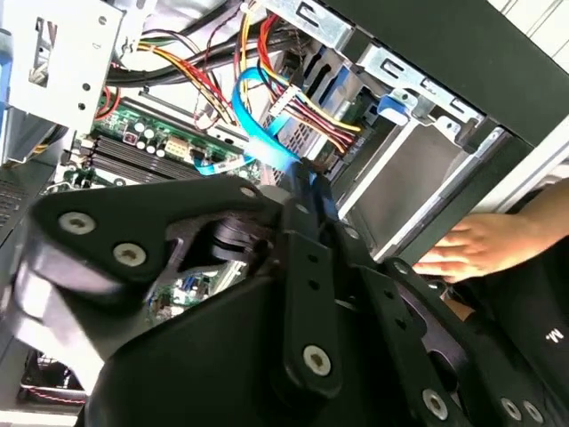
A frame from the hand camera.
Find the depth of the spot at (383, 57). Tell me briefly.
16.2 centimeters.

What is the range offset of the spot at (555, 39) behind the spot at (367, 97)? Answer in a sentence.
The gap is 15.0 centimeters.

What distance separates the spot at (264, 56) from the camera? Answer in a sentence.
It's roughly 17.9 centimeters from the lens.

